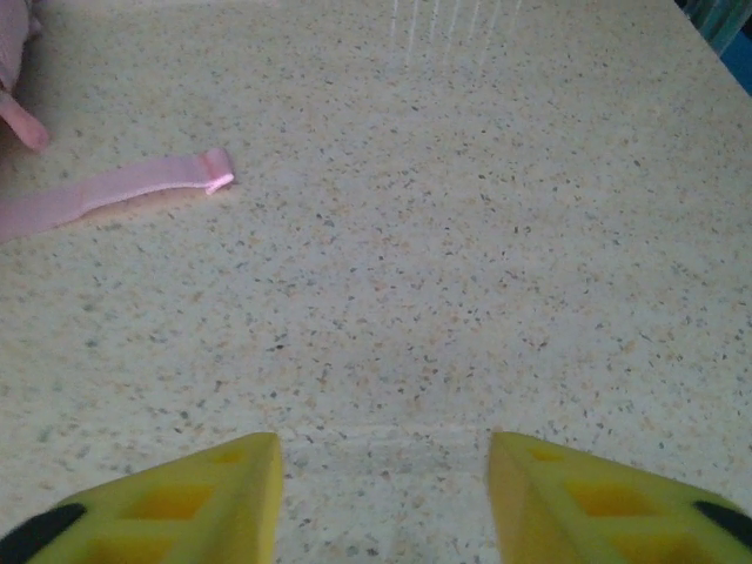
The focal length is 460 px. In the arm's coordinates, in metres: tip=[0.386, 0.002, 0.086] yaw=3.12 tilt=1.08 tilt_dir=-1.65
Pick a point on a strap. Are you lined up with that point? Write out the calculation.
Strap: pixel (118, 187)
Spot straight below the gripper: (361, 520)
Gap right in the image: about -0.121 m
Gap up in the image: about 0.143 m
Image right, in the arm's axes = (cos(yaw), sin(yaw)) = (cos(3.12), sin(3.12)) = (-1.000, 0.022)
Image up, in the arm's axes = (-sin(yaw), cos(yaw)) = (-0.022, -1.000)
Move = gap right * image right + gap up * image up = -0.121 * (-1.000, 0.022) + 0.143 * (-0.022, -1.000) = (0.118, -0.146) m
Goal = tip + move = (0.386, 0.002) + (0.118, -0.146) = (0.504, -0.144) m
Length of the move = sqrt(0.118^2 + (-0.146)^2) = 0.188 m
Lined up (within 0.02 m)? 0.188 >= 0.02, so no
